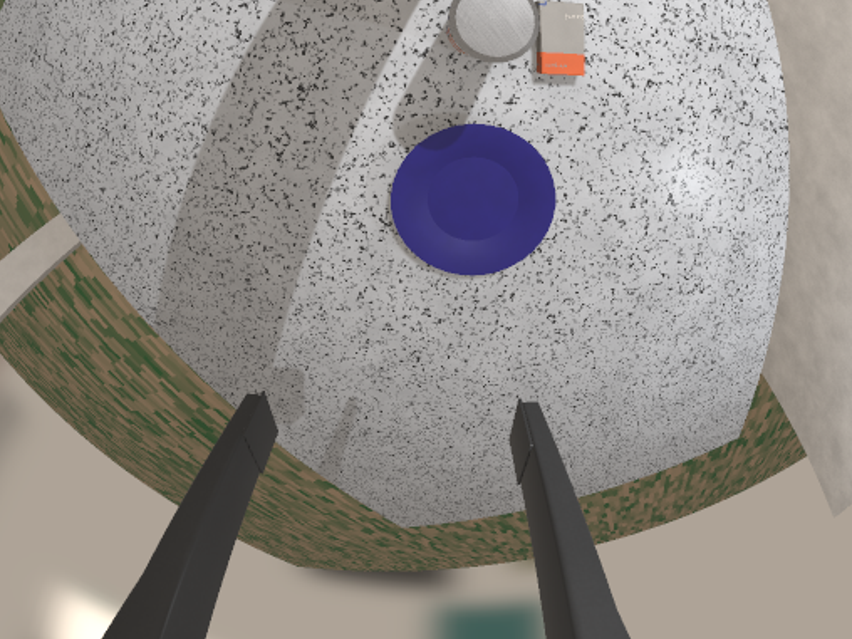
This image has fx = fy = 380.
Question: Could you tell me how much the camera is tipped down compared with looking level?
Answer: About 49°

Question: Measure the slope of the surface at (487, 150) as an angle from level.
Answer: About 23°

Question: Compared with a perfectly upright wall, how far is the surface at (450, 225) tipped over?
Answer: About 88°

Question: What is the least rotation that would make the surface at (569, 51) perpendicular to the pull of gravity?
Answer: About 0°

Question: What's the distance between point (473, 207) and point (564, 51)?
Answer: About 0.180 meters

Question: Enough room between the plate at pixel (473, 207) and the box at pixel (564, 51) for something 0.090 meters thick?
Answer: No

